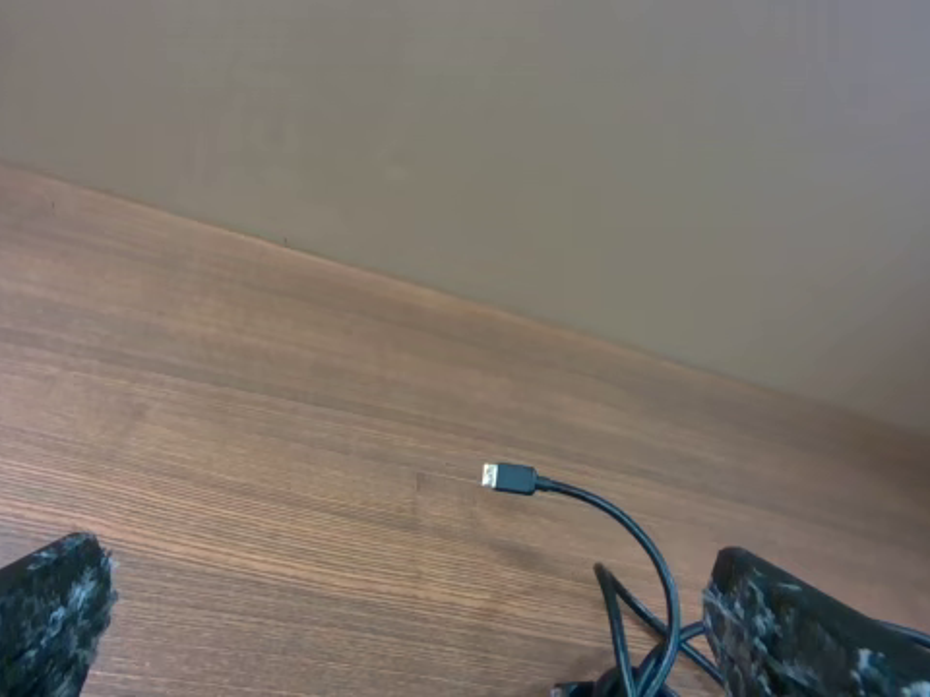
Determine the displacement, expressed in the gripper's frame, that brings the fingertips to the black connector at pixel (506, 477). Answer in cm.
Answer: The gripper should go 5.0 cm right, 14.3 cm down and 20.9 cm forward.
